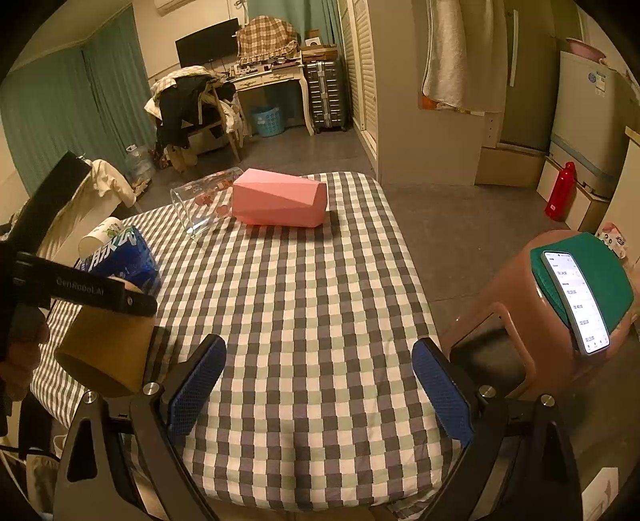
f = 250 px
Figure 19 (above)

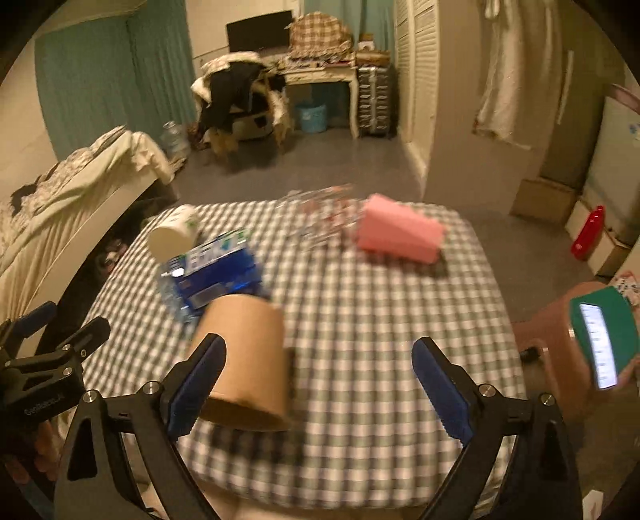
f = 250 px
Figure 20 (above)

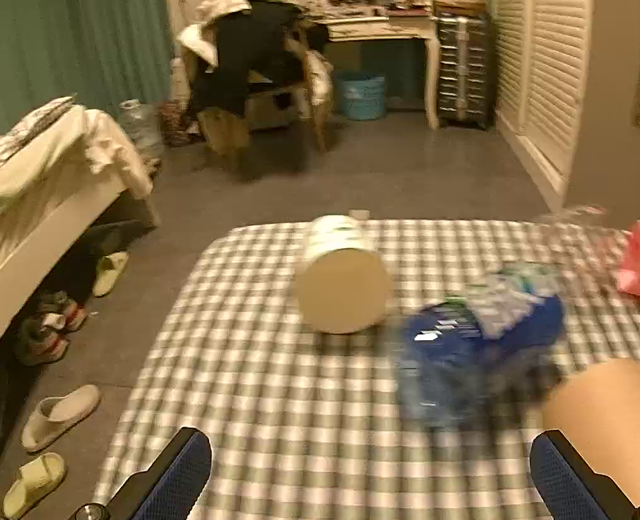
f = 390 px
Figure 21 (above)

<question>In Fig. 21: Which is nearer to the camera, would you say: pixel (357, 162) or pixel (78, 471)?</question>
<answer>pixel (78, 471)</answer>
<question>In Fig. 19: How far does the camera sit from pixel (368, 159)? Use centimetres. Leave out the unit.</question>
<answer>155</answer>
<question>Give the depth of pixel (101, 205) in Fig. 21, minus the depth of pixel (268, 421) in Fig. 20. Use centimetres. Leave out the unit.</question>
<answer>113</answer>
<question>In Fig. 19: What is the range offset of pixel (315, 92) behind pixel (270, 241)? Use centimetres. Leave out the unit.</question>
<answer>151</answer>
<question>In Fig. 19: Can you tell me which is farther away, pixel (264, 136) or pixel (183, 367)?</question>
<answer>pixel (264, 136)</answer>
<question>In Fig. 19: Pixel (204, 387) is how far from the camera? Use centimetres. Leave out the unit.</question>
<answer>8</answer>
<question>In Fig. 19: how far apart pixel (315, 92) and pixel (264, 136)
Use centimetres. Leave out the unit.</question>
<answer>74</answer>
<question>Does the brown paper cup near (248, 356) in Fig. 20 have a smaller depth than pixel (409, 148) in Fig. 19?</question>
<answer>Yes</answer>
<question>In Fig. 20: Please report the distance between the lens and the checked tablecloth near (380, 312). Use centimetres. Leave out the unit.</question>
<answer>25</answer>
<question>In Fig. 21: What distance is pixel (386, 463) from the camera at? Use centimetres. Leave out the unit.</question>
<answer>20</answer>
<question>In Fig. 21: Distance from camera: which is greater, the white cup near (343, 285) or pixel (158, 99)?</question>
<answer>pixel (158, 99)</answer>
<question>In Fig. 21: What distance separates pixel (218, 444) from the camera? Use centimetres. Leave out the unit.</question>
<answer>22</answer>
